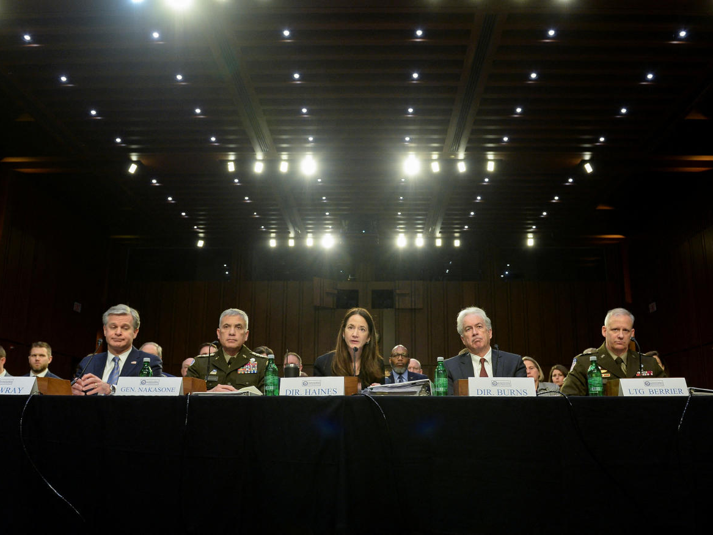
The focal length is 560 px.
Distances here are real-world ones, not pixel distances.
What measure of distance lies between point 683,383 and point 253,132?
6.51 m

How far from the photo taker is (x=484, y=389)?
2316 millimetres

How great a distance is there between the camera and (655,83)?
660cm

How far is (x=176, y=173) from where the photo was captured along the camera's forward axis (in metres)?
9.10

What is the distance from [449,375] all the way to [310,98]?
4.62m

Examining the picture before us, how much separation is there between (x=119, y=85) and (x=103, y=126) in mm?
1147

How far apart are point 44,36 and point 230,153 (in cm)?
289

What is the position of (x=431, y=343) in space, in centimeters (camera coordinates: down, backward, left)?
(165, -1228, -163)

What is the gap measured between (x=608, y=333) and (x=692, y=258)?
7.59 metres

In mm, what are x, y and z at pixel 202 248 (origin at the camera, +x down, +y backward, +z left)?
(-430, -12801, 3505)

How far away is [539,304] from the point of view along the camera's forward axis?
1241 centimetres

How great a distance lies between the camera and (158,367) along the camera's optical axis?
324 centimetres

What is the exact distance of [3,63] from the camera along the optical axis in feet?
20.6

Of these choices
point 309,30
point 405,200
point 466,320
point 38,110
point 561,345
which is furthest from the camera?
point 561,345

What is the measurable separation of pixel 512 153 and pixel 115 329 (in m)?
6.61

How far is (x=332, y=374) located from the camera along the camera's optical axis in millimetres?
3334

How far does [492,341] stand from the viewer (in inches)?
475

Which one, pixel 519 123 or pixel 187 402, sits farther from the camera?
pixel 519 123

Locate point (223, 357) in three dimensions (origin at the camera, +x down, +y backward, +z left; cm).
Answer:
(57, -358, 84)

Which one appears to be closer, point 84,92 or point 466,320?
point 466,320

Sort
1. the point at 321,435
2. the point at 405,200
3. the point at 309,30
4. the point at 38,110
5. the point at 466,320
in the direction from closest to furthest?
1. the point at 321,435
2. the point at 466,320
3. the point at 309,30
4. the point at 38,110
5. the point at 405,200

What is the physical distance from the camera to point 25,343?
9388mm
